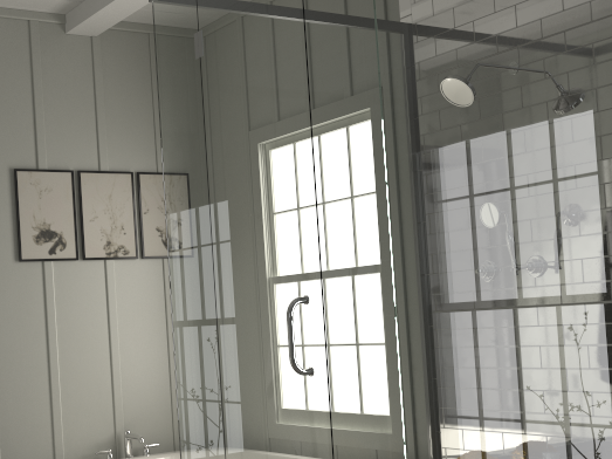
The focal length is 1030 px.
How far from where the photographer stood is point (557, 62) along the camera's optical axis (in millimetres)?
3119

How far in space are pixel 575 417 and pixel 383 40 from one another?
3.99ft

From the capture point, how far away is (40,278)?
510cm

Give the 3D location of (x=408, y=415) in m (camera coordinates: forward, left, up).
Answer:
(2.65, -0.26, -0.48)

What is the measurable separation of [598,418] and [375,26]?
1.33 metres

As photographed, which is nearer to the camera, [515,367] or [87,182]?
[515,367]

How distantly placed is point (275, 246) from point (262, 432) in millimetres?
581

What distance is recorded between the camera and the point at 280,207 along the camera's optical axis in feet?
10.1

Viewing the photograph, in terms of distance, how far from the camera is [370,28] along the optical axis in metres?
2.74

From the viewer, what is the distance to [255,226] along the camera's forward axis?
3.19 meters

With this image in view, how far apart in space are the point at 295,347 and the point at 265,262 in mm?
289

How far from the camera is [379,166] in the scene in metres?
2.71

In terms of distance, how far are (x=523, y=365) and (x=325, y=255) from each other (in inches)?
24.9

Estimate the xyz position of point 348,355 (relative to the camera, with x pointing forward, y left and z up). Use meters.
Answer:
(2.82, -0.11, -0.34)

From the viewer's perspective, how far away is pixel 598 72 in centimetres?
322

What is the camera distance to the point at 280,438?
3.08m

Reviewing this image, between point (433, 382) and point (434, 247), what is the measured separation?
35 centimetres

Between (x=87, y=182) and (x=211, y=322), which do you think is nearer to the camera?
(x=211, y=322)

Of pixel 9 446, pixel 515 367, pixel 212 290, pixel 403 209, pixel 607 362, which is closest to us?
pixel 403 209

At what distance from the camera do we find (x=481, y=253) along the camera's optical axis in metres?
2.86

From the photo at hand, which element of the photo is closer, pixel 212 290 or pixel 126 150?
pixel 212 290

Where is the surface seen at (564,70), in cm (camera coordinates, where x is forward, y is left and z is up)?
(313, -76, 47)

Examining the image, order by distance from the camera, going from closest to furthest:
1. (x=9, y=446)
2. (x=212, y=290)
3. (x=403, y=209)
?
(x=403, y=209)
(x=212, y=290)
(x=9, y=446)
